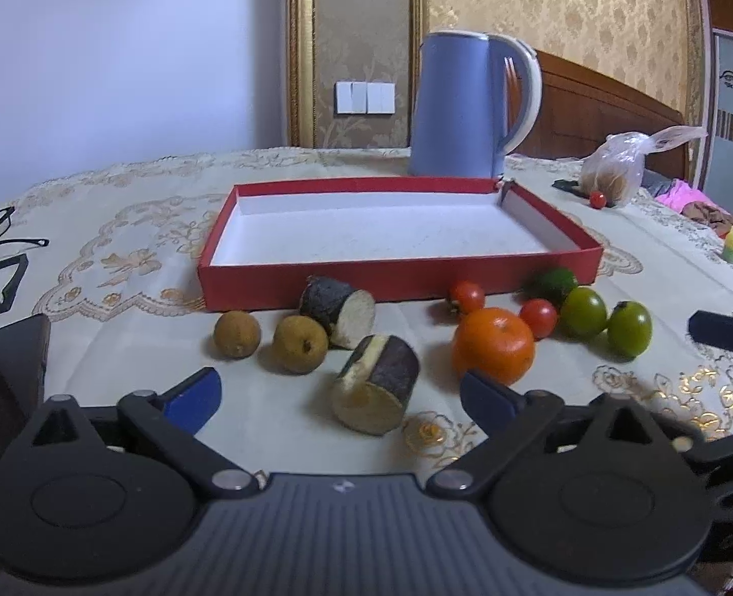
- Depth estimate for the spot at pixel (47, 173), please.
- About 29.3 inches.
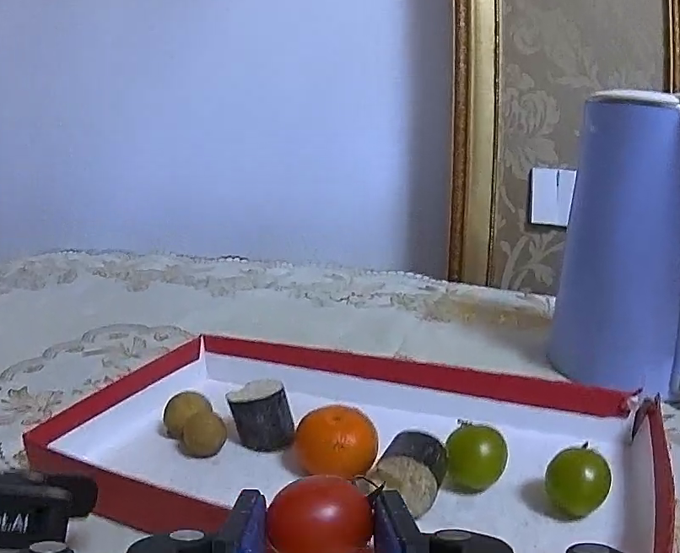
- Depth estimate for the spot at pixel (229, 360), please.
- About 17.9 inches.
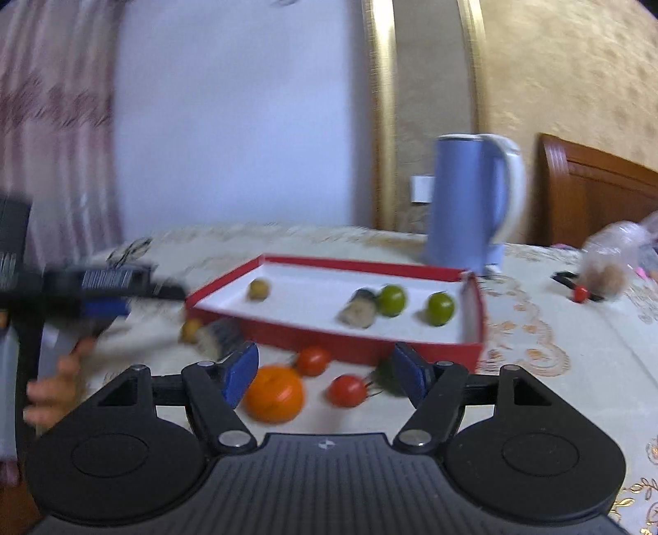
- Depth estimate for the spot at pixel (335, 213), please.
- About 44.7 inches.
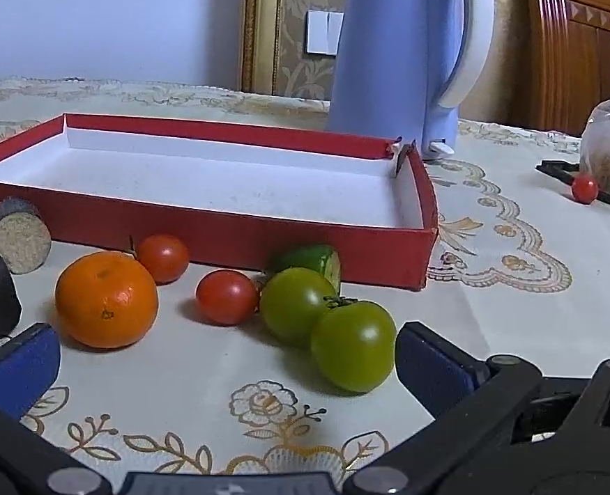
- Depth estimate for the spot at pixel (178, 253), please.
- About 10.3 inches.
